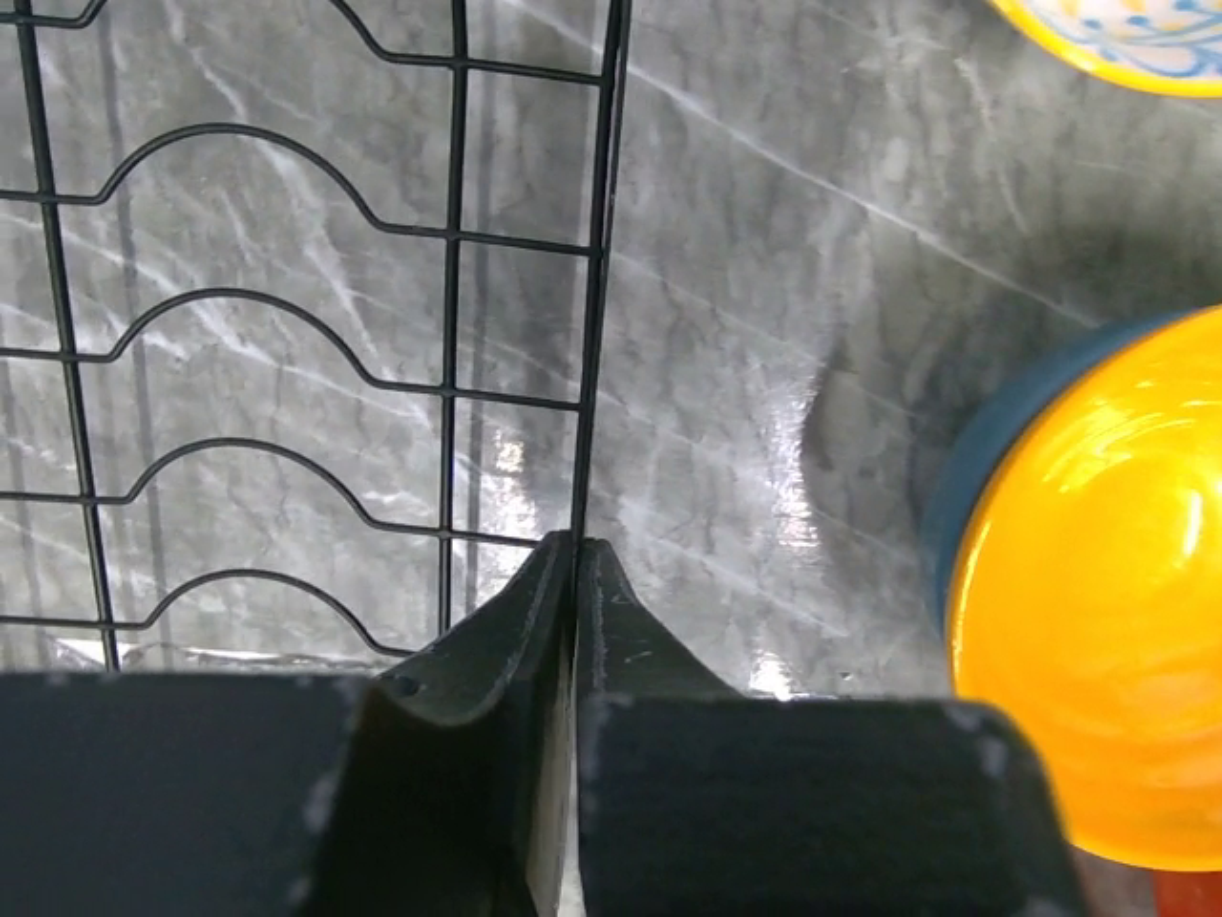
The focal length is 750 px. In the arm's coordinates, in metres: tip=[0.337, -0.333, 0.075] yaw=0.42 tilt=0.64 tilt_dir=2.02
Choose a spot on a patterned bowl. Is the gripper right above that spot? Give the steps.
Patterned bowl: at (1156, 46)
Going straight down, the gripper lands at: (593, 477)
Gap right in the image ≈ 0.108 m
Gap up in the image ≈ 0.097 m
Image right, in the arm's axes = (cos(yaw), sin(yaw)) = (cos(0.42), sin(0.42)) = (0.913, 0.408)
Image up, in the arm's axes = (-sin(yaw), cos(yaw)) = (-0.408, 0.913)
Move = gap right × image right + gap up × image up = 0.108 × (0.913, 0.408) + 0.097 × (-0.408, 0.913) = (0.059, 0.133) m
Goal = tip + move = (0.337, -0.333) + (0.059, 0.133) = (0.396, -0.200) m
Length of the move = √(0.059² + 0.133²) = 0.145 m
Lined up (within 0.02 m)? 0.145 ≥ 0.02, so no
